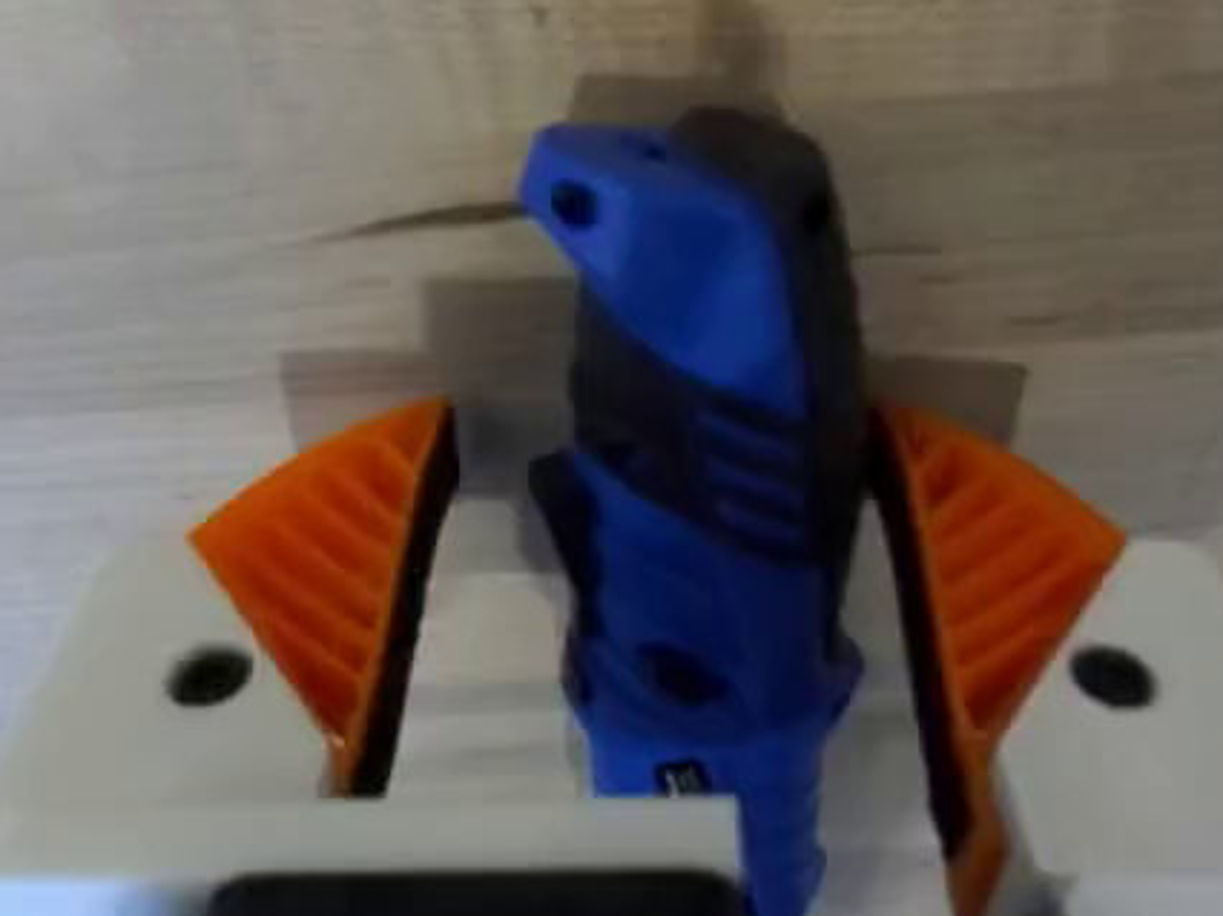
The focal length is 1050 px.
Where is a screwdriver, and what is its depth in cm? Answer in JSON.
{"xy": [690, 478], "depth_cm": 14.0}
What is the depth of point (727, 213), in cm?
15.2
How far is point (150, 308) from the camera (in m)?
0.168
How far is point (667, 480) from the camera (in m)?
0.141
